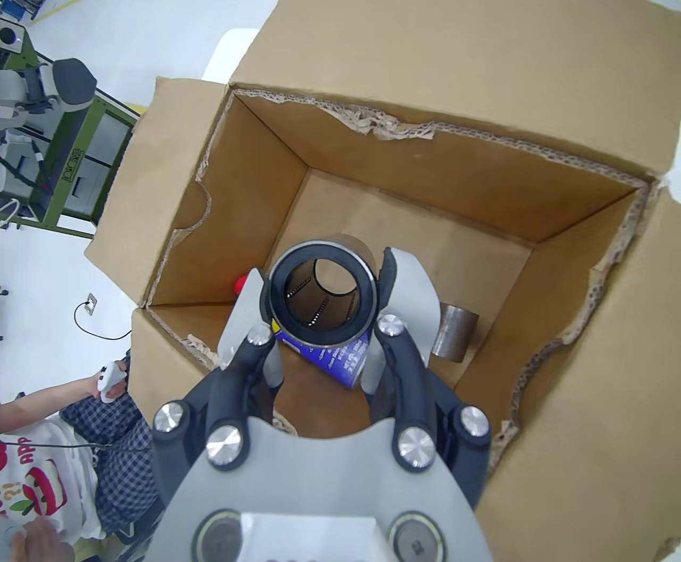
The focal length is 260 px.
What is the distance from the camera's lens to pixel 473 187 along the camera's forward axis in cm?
19.6

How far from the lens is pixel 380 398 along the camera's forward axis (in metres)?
0.08

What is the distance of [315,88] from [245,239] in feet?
0.62

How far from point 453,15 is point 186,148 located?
23.7 cm

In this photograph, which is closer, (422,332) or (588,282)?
(422,332)

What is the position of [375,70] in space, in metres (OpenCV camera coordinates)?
(0.031, -0.135, 0.164)

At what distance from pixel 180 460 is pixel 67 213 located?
6.152ft

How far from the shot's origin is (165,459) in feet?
0.20

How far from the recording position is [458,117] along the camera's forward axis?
14.0cm

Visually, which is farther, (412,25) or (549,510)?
(412,25)

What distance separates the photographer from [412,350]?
7.6 centimetres

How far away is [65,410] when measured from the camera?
25.47 inches

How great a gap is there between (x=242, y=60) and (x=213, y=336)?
25.6cm

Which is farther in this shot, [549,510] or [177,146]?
[177,146]

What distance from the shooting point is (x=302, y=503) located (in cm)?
4.9

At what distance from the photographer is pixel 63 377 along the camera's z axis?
155.9cm

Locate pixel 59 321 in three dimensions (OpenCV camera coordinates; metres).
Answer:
(-1.871, 0.339, 1.663)

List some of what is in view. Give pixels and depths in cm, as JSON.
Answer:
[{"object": "spray can", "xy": [340, 364], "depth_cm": 25.1}, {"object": "box", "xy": [478, 176], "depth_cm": 17.7}, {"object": "green cart", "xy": [68, 160], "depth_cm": 103.7}]
